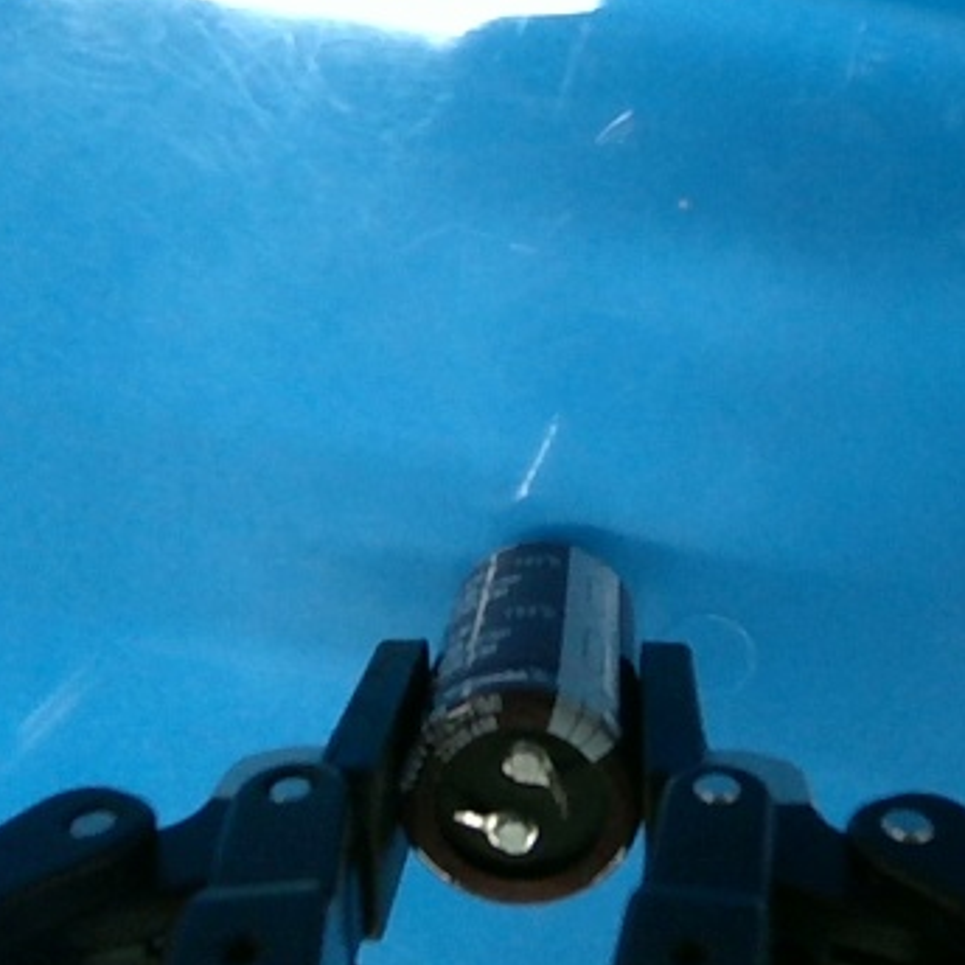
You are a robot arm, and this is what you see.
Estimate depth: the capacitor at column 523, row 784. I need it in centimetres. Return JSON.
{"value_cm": 12.6}
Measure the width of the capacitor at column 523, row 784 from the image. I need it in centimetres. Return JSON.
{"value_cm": 2.4}
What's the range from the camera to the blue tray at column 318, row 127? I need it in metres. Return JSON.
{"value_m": 0.166}
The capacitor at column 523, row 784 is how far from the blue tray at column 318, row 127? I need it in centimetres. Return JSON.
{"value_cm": 9.9}
